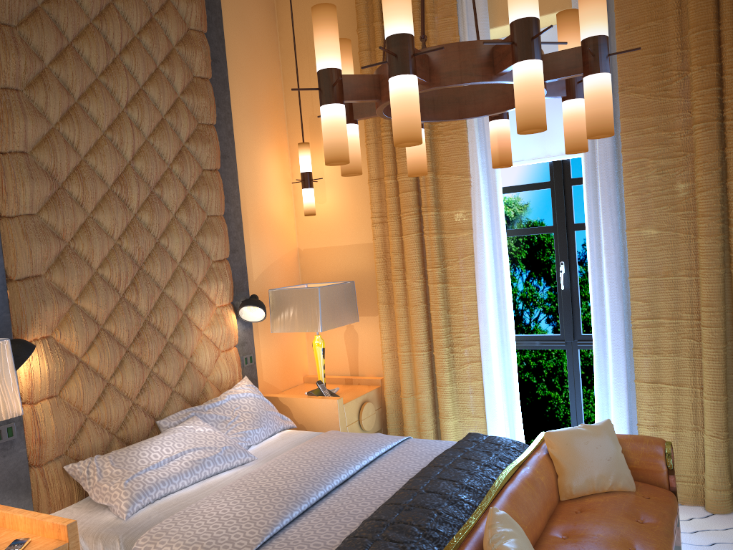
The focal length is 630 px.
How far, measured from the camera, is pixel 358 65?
4615 millimetres

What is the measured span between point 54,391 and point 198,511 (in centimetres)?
96

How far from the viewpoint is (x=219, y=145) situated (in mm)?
4208

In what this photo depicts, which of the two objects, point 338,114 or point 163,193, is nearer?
point 338,114

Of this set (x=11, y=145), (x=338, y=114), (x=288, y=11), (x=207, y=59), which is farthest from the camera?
(x=288, y=11)

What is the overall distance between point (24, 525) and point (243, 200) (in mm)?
2527

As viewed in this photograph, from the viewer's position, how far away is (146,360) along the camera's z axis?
3.57 meters

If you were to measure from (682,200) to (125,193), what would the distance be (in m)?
3.09

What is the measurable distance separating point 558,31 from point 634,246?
1.69 metres

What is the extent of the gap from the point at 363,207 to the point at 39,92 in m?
2.29

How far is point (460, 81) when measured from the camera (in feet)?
6.62

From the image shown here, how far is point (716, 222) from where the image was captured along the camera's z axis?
3418 millimetres

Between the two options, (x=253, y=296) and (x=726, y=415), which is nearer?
(x=726, y=415)

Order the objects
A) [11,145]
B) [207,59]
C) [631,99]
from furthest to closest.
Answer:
[207,59], [631,99], [11,145]

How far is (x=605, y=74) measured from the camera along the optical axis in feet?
6.72

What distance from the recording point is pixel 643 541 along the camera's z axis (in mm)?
2540

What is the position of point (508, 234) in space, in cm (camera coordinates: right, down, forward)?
(100, -38, 445)

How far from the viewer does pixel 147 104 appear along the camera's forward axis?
363cm

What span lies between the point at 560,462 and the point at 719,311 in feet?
4.23

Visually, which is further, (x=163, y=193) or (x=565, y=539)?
(x=163, y=193)

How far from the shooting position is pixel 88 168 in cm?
328

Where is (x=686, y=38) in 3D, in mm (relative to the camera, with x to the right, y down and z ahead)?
(1749, -1367, 3472)

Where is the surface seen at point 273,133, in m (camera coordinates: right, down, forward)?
(-0.70, -1.18, 4.82)
